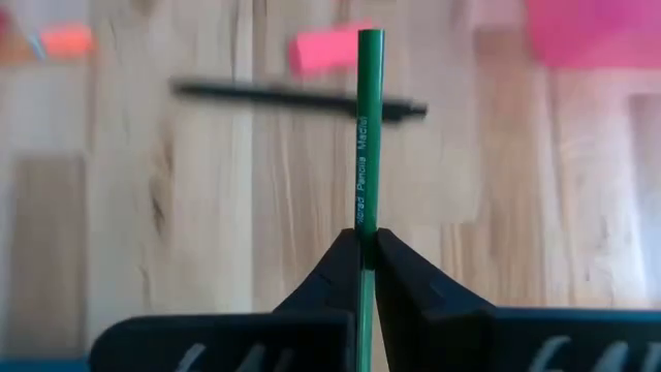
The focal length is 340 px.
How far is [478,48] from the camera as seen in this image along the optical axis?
201 mm

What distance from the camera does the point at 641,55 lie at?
0.669 ft

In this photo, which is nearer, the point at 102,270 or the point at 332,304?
the point at 332,304

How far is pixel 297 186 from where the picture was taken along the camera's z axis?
188 mm

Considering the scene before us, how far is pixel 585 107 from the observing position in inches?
7.87

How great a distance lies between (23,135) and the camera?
7.27 inches

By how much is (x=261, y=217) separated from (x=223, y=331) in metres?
0.153

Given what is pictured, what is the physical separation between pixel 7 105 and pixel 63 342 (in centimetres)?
13.4

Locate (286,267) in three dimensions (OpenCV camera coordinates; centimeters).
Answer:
(-2.7, 4.4, 18.4)

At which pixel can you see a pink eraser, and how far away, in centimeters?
(325,47), 19.6 centimeters

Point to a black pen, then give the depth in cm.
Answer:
[300, 97], 19.3 cm

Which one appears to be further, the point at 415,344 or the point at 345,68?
the point at 345,68

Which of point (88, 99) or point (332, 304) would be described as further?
point (88, 99)

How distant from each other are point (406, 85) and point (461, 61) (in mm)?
37

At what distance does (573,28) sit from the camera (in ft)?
0.670

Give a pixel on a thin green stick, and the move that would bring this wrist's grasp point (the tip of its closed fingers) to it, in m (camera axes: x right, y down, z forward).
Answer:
[369, 123], offset (-0.002, -0.036, -0.019)

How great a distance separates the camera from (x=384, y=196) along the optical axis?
0.190 metres

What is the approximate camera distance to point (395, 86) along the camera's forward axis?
0.196 meters

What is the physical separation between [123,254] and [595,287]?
0.870 feet

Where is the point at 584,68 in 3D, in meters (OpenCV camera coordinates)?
(0.151, -0.072, 0.202)
